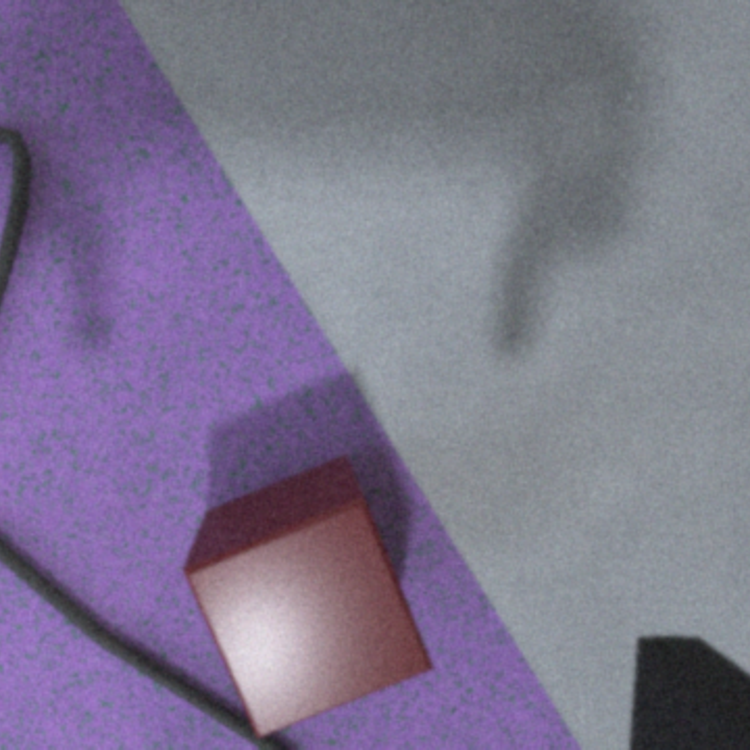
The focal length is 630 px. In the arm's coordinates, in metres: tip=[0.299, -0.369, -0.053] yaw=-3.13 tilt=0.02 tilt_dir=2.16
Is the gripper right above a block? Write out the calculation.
Block: at (303, 598)
Spot straight below the gripper: (285, 564)
Gap right in the image ~ 0.004 m
Gap up in the image ~ -0.008 m
Image right, in the arm's axes = (cos(yaw), sin(yaw)) = (cos(-3.13), sin(-3.13)) = (-1.000, -0.012)
Image up, in the arm's axes = (-sin(yaw), cos(yaw)) = (0.012, -1.000)
Move = gap right * image right + gap up * image up = 0.004 * (-1.000, -0.012) + (-0.008) * (0.012, -1.000) = (-0.004, 0.008) m
Goal = tip + move = (0.299, -0.369) + (-0.004, 0.008) = (0.295, -0.361) m
Length of the move = sqrt((-0.004)**2 + 0.008**2) = 0.009 m
Lined up (within 0.02 m)? 0.009 < 0.02, so yes
